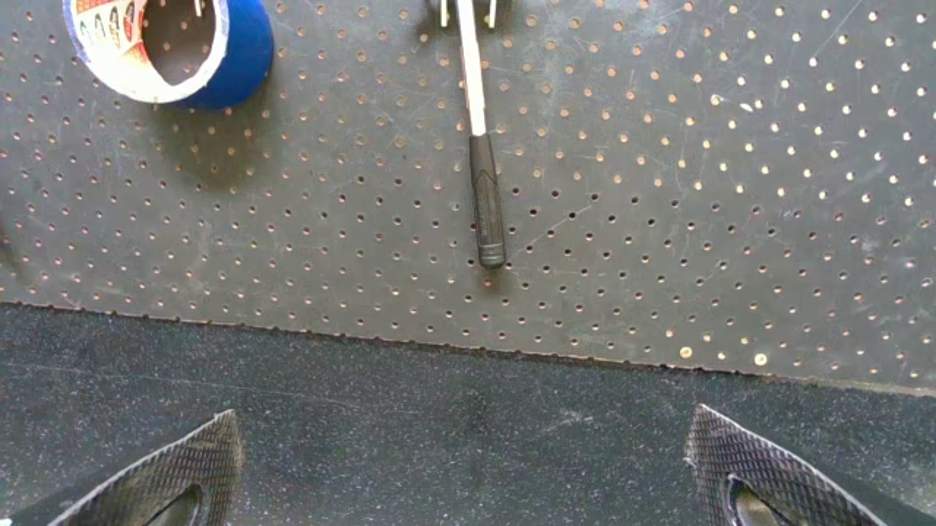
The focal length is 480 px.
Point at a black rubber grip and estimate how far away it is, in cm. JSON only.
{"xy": [492, 250], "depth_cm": 31.8}
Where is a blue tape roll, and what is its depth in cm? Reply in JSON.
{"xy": [106, 34], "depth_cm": 26.9}
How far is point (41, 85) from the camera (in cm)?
32.2
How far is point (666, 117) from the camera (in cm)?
29.0
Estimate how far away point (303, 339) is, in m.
0.355
